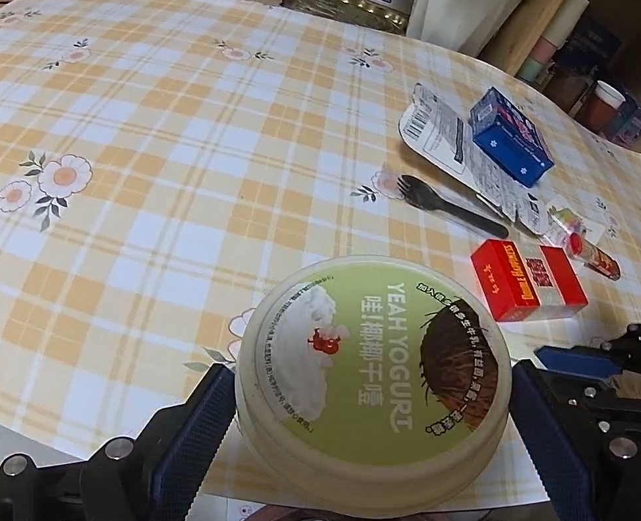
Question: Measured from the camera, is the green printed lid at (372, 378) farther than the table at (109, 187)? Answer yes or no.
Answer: no

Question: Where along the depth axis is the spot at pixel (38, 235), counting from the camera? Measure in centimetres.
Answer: 19.8

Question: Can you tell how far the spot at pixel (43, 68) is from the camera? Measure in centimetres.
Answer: 28.4

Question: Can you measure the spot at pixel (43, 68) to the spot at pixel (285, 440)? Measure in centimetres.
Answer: 38.9

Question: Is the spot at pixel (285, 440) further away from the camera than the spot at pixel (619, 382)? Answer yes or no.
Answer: no

